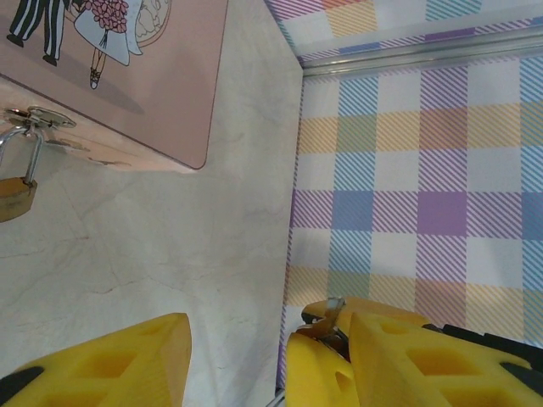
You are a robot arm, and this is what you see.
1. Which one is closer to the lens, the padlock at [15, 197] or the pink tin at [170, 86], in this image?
padlock
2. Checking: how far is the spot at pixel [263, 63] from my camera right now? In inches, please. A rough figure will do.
22
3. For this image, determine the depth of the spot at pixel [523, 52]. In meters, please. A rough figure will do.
0.64
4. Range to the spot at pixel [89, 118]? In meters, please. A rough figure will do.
0.17
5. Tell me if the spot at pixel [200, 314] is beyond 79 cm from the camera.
no
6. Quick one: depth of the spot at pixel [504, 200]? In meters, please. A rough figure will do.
0.62
